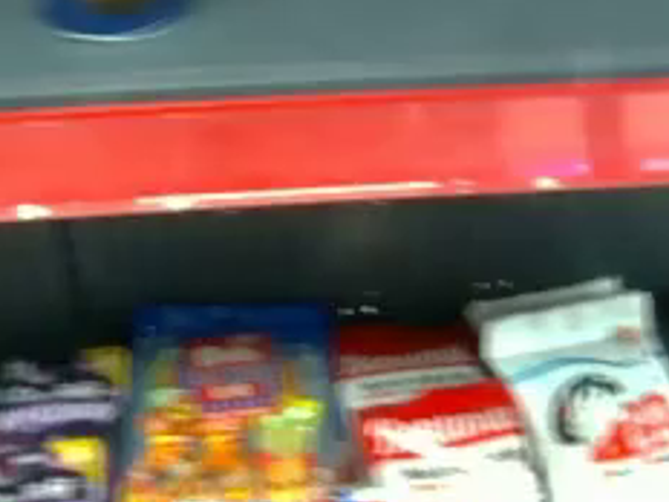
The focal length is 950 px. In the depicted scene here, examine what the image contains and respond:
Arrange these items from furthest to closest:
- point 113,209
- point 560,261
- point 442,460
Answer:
1. point 560,261
2. point 442,460
3. point 113,209

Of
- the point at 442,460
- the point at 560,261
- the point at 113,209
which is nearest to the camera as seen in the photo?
the point at 113,209

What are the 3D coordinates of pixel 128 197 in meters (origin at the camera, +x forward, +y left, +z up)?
(0.350, 0.077, 0.019)

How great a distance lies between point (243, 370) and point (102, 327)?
143 millimetres

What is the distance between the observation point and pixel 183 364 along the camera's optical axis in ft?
2.44

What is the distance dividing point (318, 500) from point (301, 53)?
38.8 cm

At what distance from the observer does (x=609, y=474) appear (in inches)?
27.19

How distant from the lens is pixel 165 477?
26.18 inches

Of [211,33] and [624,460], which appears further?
[624,460]

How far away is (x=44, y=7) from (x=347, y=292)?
0.48m

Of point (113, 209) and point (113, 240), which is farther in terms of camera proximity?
point (113, 240)

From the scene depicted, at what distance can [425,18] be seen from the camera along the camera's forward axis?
0.40 metres

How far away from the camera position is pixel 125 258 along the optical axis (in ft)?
2.52

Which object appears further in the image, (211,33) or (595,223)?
(595,223)

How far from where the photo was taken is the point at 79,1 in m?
0.37

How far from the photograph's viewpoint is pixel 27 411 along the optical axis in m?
0.72

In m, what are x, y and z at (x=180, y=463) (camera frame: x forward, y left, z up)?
(0.676, 0.114, -0.156)

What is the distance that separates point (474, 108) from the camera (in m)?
0.36

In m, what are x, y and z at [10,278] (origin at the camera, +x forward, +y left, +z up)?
(0.766, 0.269, -0.023)

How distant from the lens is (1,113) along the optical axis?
0.34m

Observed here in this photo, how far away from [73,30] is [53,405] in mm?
423

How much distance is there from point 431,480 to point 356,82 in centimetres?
39.8

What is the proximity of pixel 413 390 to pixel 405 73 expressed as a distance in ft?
1.38
